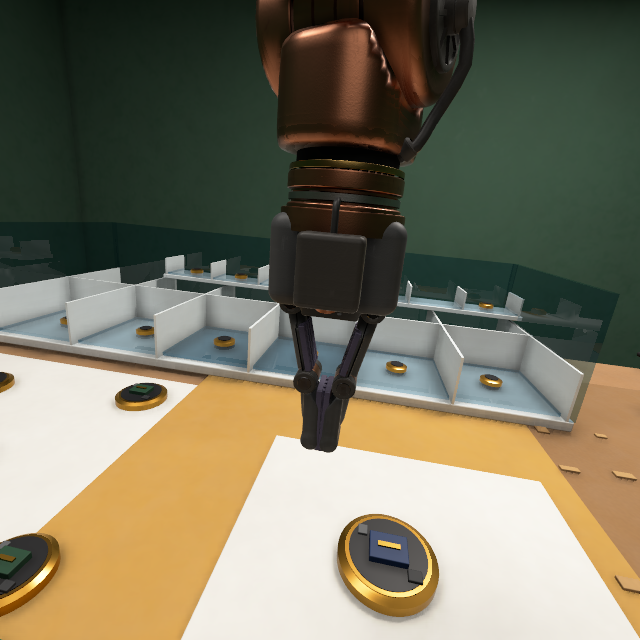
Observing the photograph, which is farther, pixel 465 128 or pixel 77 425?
pixel 465 128

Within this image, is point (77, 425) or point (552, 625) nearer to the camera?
point (552, 625)

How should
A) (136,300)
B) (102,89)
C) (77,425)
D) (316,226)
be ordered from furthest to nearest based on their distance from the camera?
(102,89), (136,300), (77,425), (316,226)

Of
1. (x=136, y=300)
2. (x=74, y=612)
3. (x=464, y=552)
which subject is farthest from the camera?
(x=136, y=300)

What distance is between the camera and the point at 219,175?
2.23 m

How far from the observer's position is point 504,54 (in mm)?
1830

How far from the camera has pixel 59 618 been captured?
0.29 meters

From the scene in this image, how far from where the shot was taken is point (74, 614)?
29.9cm

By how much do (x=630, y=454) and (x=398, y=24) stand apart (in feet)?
2.56

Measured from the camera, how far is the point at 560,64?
180.5cm

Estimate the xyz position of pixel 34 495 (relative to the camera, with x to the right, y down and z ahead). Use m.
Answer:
(-0.343, 0.211, 0.415)

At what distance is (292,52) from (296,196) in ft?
0.20

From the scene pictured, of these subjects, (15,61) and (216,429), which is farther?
(15,61)

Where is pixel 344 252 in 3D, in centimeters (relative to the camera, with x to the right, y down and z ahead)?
(1.1, -3.0, 15.5)

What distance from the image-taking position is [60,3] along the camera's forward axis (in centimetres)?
210.0

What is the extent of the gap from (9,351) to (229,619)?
0.81 meters

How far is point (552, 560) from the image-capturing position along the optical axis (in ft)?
1.26

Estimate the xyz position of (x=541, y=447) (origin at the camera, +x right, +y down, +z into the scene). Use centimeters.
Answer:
(38.5, 22.1, 60.0)

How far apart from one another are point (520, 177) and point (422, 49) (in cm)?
225.0

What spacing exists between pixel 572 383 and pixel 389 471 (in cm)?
41.1

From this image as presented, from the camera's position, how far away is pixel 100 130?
89.32 inches

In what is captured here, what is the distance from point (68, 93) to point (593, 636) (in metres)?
3.20

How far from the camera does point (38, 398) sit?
24.00 inches
